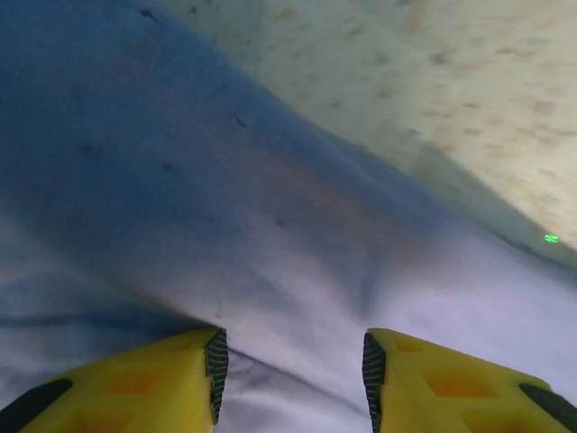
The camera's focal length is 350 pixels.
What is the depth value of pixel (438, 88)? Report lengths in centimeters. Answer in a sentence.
The range from the camera to pixel (438, 88) is 7.9 cm.
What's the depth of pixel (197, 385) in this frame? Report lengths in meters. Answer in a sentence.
Along the camera's viewing axis, pixel (197, 385) is 0.069 m out.
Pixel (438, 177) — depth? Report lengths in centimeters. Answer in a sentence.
Along the camera's viewing axis, pixel (438, 177) is 9.2 cm out.
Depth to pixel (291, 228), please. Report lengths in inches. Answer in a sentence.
The camera sees pixel (291, 228) at a depth of 3.4 in.
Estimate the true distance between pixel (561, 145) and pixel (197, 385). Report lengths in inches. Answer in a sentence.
The actual distance between pixel (561, 145) and pixel (197, 385) is close to 4.4 in.
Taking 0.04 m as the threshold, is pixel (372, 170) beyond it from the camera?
yes
